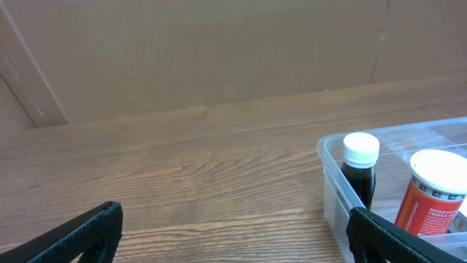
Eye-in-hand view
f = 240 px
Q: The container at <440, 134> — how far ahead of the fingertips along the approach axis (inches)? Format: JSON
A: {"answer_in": 6.2}
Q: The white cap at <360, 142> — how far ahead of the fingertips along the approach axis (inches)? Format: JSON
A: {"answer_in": 4.5}
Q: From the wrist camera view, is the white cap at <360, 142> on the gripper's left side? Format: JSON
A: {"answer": false}
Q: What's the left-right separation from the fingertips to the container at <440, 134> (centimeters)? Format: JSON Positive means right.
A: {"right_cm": 22.5}
